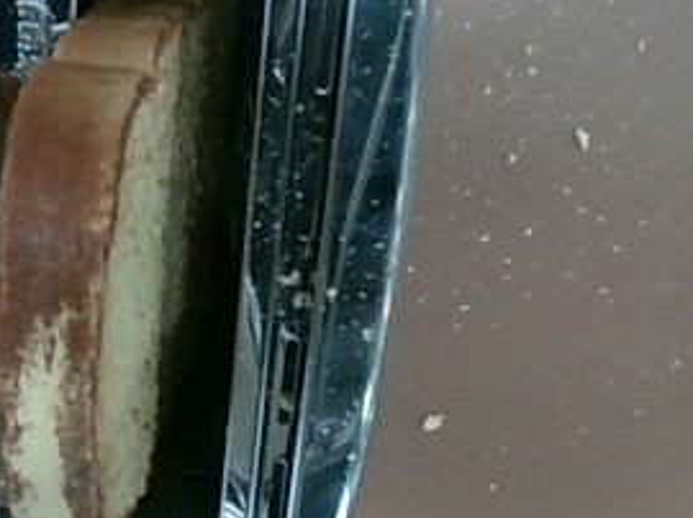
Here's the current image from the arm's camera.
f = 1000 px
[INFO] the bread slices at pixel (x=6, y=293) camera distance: 154 mm
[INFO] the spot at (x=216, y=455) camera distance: 233 mm
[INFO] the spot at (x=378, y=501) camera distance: 450 mm
